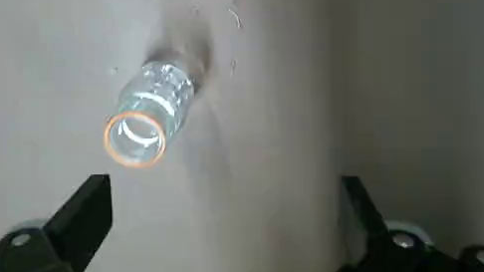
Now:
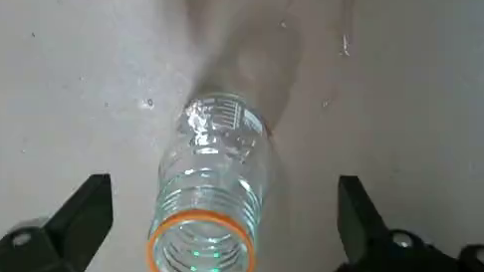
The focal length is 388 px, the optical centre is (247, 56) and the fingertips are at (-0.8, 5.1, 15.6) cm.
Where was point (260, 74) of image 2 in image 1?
[187, 46]
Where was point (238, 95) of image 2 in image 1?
[174, 61]
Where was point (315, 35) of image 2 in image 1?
[219, 16]
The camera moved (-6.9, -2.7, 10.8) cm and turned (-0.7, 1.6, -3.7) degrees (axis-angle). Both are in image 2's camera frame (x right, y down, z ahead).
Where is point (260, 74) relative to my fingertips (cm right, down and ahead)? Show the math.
Same point in image 1: (187, 46)
Lens distortion: small
Corrected for the turn = (187, 46) rotated by (0.7, -1.6, 3.7) degrees = (177, 37)
Shift in x = 177 - 260 = -83 px
Pixels from centre = 177 - 247 = -70 px
Depth = (focal length * move right - pixels from centre * move ahead) / shift = (388 * (-6.9) - (-70) * 10.8) / (-83) = (-2677.2 - (-756)) / (-83) = -1921.2 / (-83) = 23.1 cm
Right of the camera = (x - centre x) * depth / focal length = (260 - 247) * 23.1 / 388 = 0.8 cm
Down from the camera = (y - centre y) * depth / focal length = (74 - 56) * 23.1 / 388 = 1.1 cm
From the fingertips = (right, down, depth) - fingertips = (0.8, 1.1, 23.1) - (-0.8, 5.1, 15.6) = (1.6, -4.0, 7.5) cm
If I closed now, would that point be between the fingertips? no
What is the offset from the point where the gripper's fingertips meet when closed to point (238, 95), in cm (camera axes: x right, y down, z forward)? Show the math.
Same point in image 1: (174, 61)
Lens distortion: small
Corrected for the turn = (174, 61) rotated by (0.7, -1.6, 3.7) degrees = (163, 51)
Shift in x = 163 - 238 = -75 px
Pixels from centre = 163 - 247 = -84 px
Depth = (focal length * move right - pixels from centre * move ahead) / shift = (388 * (-6.9) - (-84) * 10.8) / (-75) = (-2677.2 - (-907.2)) / (-75) = -1770 / (-75) = 23.6 cm
Right of the camera = (x - centre x) * depth / focal length = (238 - 247) * 23.6 / 388 = -0.5 cm
Down from the camera = (y - centre y) * depth / focal length = (95 - 56) * 23.6 / 388 = 2.4 cm
From the fingertips = (right, down, depth) - fingertips = (-0.5, 2.4, 23.6) - (-0.8, 5.1, 15.6) = (0.3, -2.7, 8.0) cm
If I closed now, would that point be between the fingertips? no
